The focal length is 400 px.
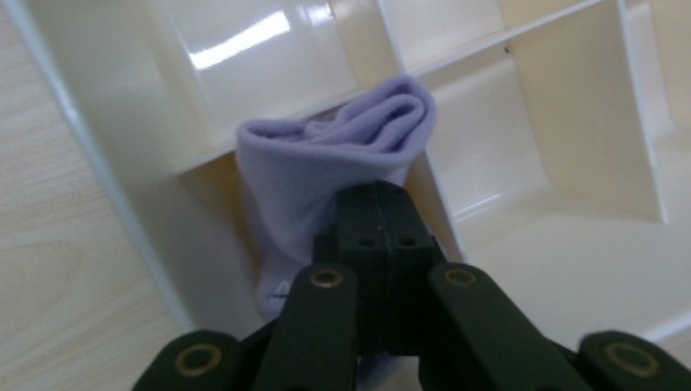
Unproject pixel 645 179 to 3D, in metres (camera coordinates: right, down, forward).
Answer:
(0.082, -0.004, 0.112)

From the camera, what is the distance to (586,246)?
0.117m

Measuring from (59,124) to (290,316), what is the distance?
0.111 meters

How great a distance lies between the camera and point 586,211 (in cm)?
13.3

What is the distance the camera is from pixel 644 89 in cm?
15.7

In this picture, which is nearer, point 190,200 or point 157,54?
point 190,200

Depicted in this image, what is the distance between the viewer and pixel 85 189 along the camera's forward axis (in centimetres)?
12.8

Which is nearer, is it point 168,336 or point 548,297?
point 548,297

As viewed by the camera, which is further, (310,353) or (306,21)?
(306,21)

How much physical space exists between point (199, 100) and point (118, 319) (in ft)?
0.274

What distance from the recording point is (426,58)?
0.139 meters

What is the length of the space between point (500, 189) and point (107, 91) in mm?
133

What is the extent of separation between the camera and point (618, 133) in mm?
114

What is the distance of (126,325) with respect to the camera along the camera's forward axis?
0.140 meters

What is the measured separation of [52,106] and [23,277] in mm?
59

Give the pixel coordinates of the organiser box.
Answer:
(527, 106)

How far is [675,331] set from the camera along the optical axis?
0.084 m

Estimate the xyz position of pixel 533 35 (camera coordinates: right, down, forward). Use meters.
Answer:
(0.061, -0.052, 0.130)

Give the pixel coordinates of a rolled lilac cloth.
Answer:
[308, 165]
